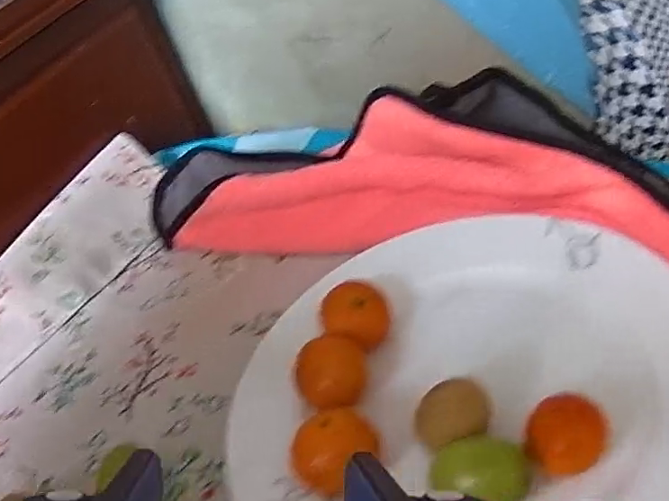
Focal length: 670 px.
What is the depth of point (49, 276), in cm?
42.8
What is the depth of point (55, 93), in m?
0.448
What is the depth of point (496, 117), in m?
0.343
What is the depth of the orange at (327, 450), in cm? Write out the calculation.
True size: about 3.2 cm
Edge pixels: (300, 478), (362, 417)
Size in the image = sqrt((362 - 300)^2 + (478 - 417)^2) = 87 px
Distance = focal length * true size / size in the image = 670 * 3.2 / 87 = 24.6 cm
